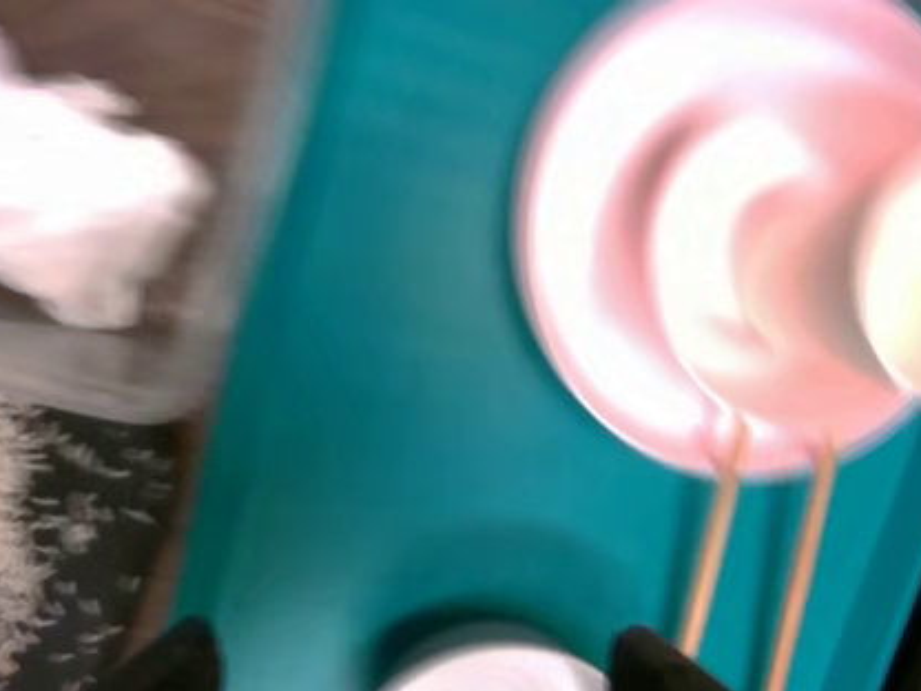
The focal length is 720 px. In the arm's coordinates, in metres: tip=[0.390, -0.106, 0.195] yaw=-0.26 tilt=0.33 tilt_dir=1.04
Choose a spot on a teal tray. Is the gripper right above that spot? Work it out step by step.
Teal tray: at (423, 488)
Where the gripper would land: (371, 417)
Gap right in the picture: about 0.021 m
Gap up in the picture: about -0.030 m
Picture right, in the arm's axes = (cos(yaw), sin(yaw)) = (cos(-0.26), sin(-0.26)) = (0.966, -0.257)
Picture up, in the arm's axes = (-sin(yaw), cos(yaw)) = (0.257, 0.966)
Move = gap right * picture right + gap up * picture up = 0.021 * (0.966, -0.257) + (-0.030) * (0.257, 0.966) = (0.013, -0.034) m
Target = tip + move = (0.390, -0.106) + (0.013, -0.034) = (0.403, -0.140) m
Length of the move = sqrt(0.013^2 + (-0.034)^2) = 0.036 m
Lined up (within 0.02 m)? 0.036 >= 0.02, so no
